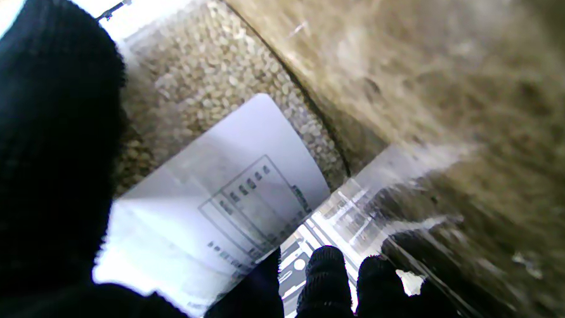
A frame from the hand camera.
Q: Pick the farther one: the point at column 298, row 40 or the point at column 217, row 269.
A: the point at column 217, row 269
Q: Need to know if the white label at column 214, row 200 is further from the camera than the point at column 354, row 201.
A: no
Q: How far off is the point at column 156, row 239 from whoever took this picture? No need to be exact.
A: 8 centimeters
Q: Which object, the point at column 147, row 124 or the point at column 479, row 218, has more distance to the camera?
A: the point at column 147, row 124
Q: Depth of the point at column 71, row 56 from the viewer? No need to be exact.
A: 7 centimeters
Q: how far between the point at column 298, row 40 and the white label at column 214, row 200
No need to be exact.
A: 4 centimeters
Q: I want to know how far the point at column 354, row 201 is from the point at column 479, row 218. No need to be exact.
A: 6 centimeters
